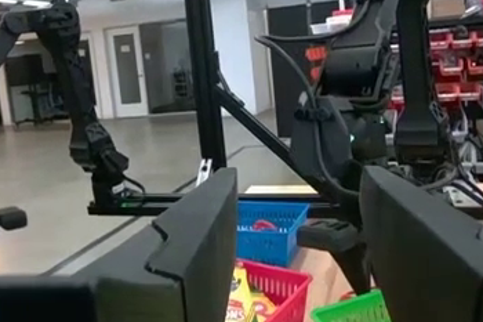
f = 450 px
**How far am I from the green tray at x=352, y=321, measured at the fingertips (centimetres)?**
33.7 cm

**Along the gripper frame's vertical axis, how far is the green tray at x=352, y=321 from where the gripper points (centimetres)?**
down 25.6 cm

